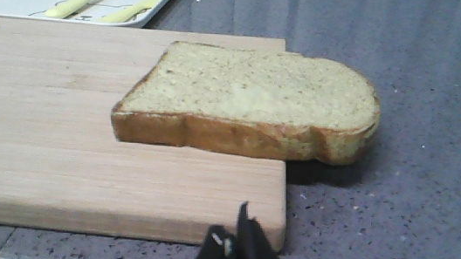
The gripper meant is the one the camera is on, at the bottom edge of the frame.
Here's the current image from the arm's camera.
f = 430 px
<question>How far above or below the gripper's pointing line does the bread near (250, 103) sit in the in-hand camera? In inches, please.</question>
<answer>Up by 0.2 inches.</answer>
<question>Along the approach direction, how far is the bread near (250, 103) past the fingertips? In inches, please.</question>
<answer>5.3 inches.</answer>
<question>In which direction and by how much should the end effector translate sideways to align with the bread near (250, 103)? In inches, please.</question>
<answer>Right by 0.4 inches.</answer>
